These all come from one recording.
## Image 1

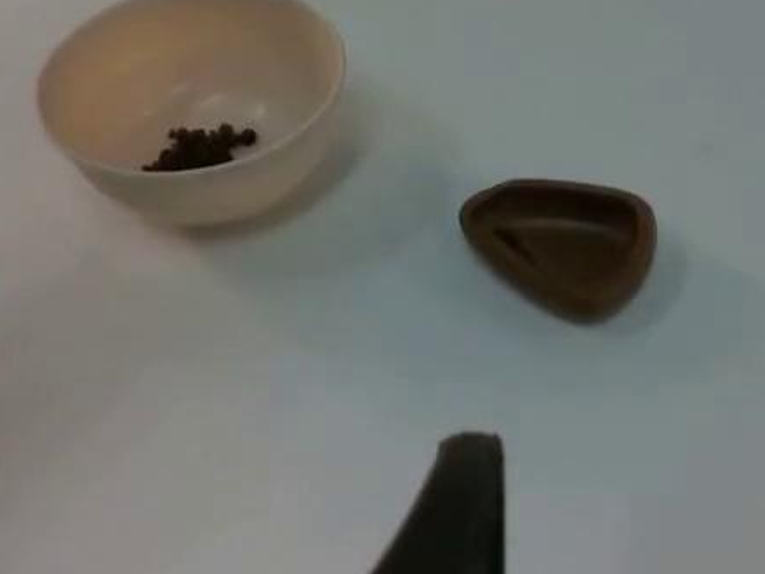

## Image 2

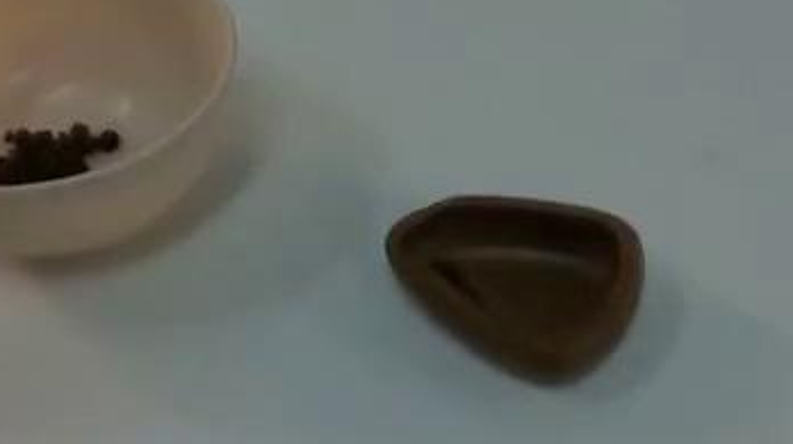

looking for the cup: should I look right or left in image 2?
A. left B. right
B

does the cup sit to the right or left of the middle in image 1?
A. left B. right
B

